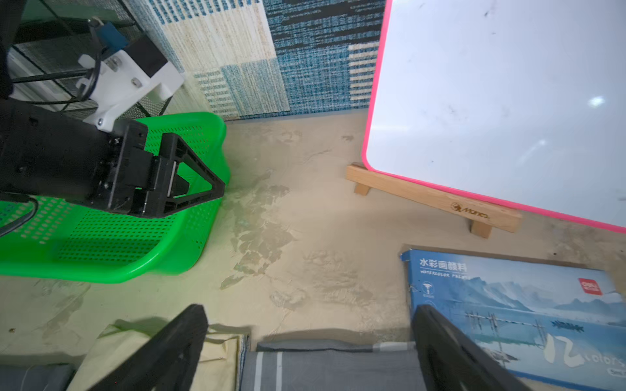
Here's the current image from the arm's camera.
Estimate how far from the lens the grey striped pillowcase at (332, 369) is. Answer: I'd estimate 218 mm.
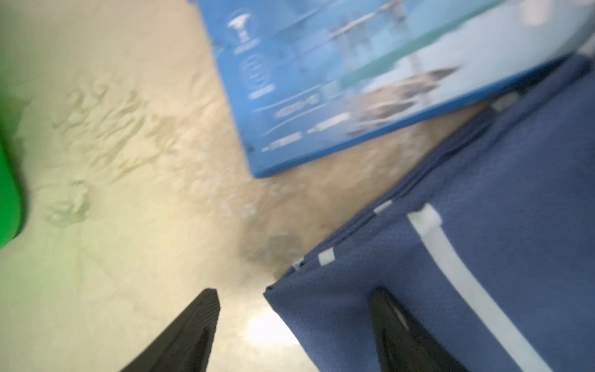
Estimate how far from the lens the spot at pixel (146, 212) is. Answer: I'd estimate 129 mm.
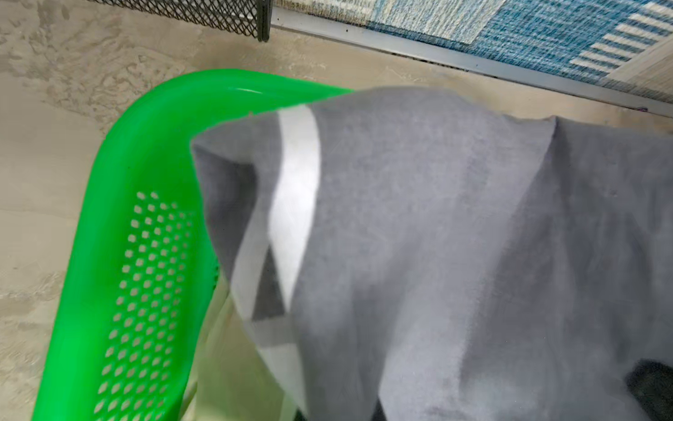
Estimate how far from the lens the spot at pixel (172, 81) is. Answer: I'd estimate 161 mm.
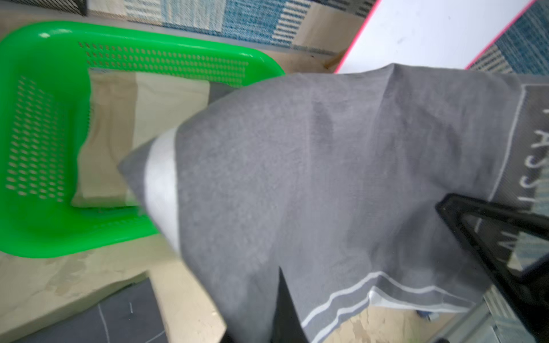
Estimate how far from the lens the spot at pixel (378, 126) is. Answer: I'd estimate 146 mm.
